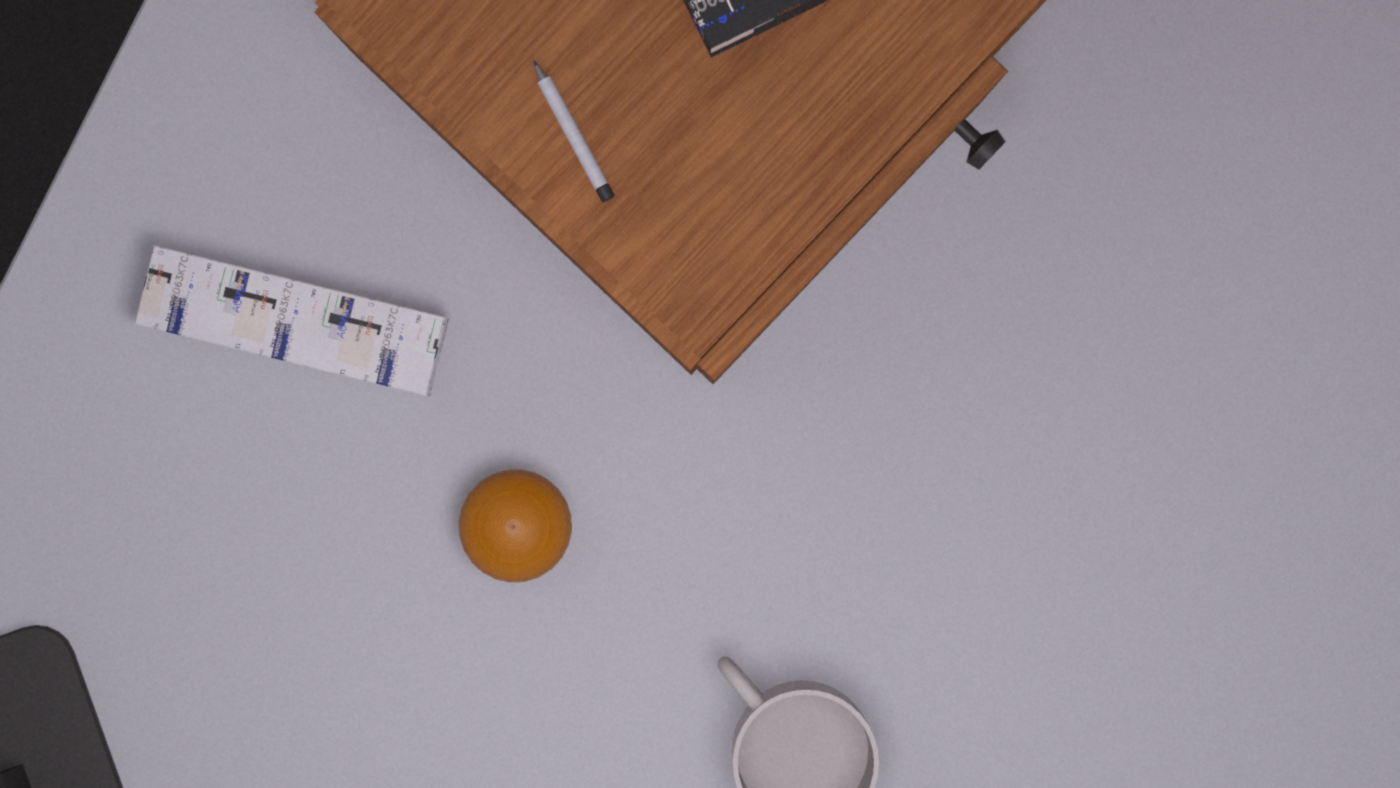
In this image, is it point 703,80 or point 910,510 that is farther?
point 910,510

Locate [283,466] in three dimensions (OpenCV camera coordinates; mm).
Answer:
(-269, 47, 2623)

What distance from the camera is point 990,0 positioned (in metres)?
2.354

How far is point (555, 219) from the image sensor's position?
92.62 inches

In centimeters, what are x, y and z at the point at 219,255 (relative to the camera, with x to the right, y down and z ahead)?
(-31.1, -9.0, 262.4)

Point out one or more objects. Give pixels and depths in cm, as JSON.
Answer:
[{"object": "mug", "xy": [799, 736], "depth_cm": 261.8}]

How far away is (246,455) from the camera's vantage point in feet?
8.605

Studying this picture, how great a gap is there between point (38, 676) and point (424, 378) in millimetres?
317

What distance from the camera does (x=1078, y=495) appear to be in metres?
2.623

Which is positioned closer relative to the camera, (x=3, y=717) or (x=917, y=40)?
(x=917, y=40)

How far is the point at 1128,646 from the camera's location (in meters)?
2.622

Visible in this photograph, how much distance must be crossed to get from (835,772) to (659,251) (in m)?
0.435

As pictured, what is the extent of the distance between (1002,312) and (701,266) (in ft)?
1.098

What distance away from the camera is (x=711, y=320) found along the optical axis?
2.352 metres

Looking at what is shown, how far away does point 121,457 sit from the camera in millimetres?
2623

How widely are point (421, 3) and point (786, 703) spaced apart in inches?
21.53

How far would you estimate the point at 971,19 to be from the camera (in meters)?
2.353
